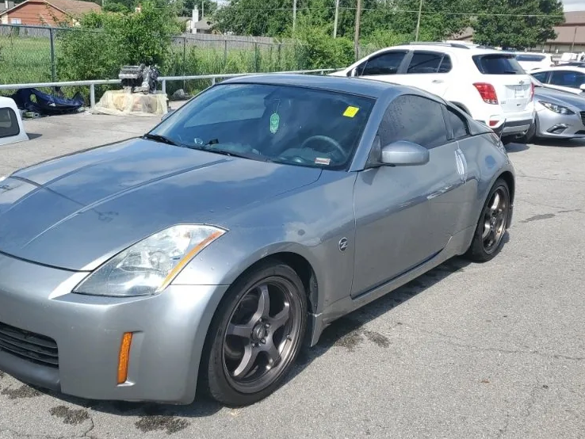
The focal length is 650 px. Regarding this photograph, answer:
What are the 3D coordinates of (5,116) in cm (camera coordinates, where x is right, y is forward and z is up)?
(-416, 931, 149)

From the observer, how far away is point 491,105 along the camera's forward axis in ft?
35.3

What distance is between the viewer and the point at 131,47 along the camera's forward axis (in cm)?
1685

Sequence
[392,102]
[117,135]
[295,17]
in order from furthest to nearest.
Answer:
[295,17]
[117,135]
[392,102]

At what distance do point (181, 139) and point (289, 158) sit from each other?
33.5 inches

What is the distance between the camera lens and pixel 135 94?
14171mm

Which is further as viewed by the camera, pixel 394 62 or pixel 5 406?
pixel 394 62

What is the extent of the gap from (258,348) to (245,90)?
2.03 meters

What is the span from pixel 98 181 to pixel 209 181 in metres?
0.57

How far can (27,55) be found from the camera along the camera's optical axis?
17.3m

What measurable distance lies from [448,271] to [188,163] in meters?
2.58

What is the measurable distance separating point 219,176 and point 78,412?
53.2 inches

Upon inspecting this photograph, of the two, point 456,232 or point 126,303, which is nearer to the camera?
point 126,303

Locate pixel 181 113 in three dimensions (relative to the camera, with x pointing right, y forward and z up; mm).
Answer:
(-783, 4558, 742)

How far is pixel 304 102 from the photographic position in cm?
412

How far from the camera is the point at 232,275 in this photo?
2734mm

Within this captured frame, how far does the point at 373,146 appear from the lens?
151 inches

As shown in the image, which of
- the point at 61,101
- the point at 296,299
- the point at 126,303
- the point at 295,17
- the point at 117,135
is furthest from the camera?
the point at 295,17

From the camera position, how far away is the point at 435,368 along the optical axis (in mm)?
3602

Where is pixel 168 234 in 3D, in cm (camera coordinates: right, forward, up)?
(-54, 281, -7)

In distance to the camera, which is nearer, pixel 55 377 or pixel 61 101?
pixel 55 377

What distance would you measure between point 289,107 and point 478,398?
6.69 feet

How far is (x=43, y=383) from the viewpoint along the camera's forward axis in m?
2.68
